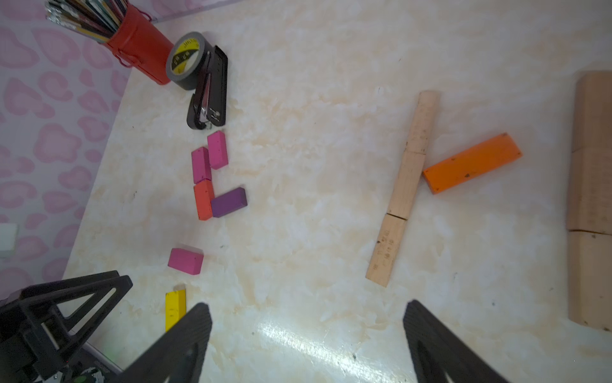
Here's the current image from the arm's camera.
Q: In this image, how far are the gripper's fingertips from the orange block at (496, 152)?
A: Estimated at 264 millimeters.
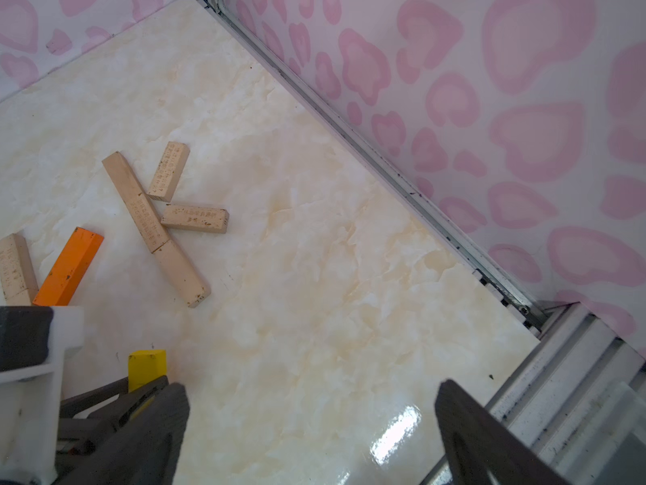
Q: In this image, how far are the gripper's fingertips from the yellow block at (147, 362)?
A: Estimated at 221 millimeters.
